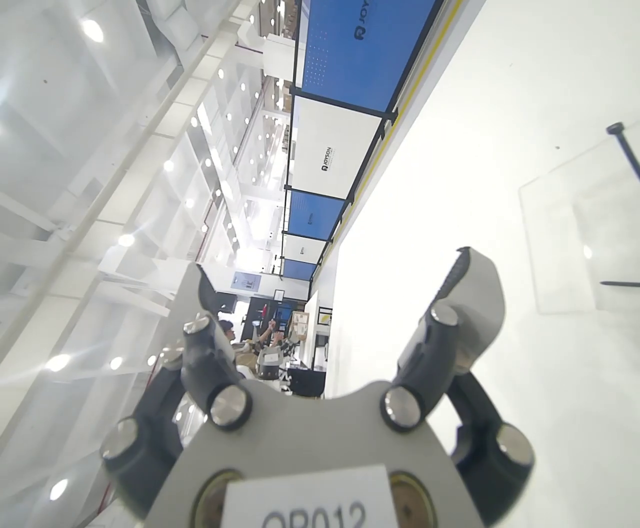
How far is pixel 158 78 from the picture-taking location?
4404 mm

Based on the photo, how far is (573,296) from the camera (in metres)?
0.157

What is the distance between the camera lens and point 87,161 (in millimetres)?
3478

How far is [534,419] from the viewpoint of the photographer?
16.6 centimetres

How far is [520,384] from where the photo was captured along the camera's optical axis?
0.587ft

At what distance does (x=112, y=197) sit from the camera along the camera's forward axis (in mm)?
3680

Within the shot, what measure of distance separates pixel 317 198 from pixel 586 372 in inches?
136.88

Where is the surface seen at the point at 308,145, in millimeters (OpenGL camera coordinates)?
(-161, 1303, -2698)

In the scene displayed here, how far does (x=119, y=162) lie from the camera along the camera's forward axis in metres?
3.901

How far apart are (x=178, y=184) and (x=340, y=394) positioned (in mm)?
5788

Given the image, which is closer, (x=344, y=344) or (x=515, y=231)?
(x=515, y=231)

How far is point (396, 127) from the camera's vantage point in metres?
2.217

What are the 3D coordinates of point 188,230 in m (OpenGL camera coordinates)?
(-3.241, 0.578, -5.384)

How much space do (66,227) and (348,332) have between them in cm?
485.4

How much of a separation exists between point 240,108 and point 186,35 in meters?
1.575

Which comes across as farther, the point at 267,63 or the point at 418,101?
the point at 267,63

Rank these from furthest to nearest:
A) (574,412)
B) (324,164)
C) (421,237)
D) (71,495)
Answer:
(71,495)
(324,164)
(421,237)
(574,412)

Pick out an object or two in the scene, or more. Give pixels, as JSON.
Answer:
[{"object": "thin black plastic zip tie", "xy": [628, 154]}]
